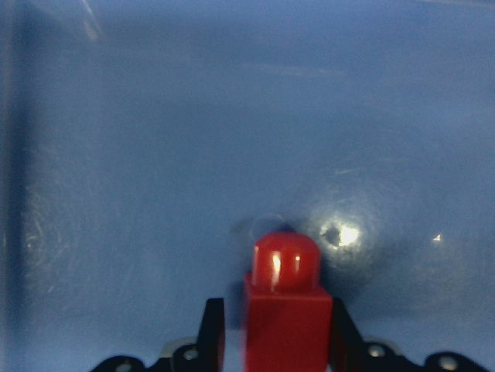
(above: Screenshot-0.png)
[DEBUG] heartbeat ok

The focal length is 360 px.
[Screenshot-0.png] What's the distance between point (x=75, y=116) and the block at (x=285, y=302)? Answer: 11.6 cm
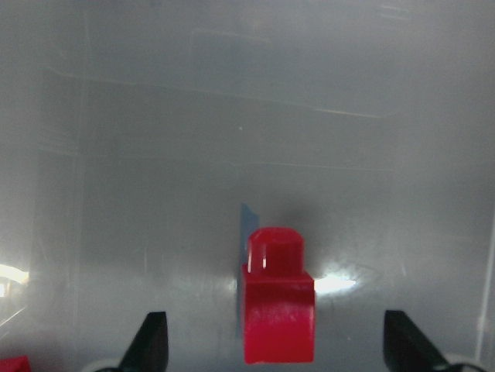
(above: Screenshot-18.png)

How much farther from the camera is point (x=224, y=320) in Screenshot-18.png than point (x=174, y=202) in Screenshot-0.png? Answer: 3.2 cm
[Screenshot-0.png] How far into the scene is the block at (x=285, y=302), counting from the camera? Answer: 13.5 cm
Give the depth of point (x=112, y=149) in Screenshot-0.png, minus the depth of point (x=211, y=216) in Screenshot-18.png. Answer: -3.1 cm
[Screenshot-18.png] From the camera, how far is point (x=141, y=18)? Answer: 17.7 cm
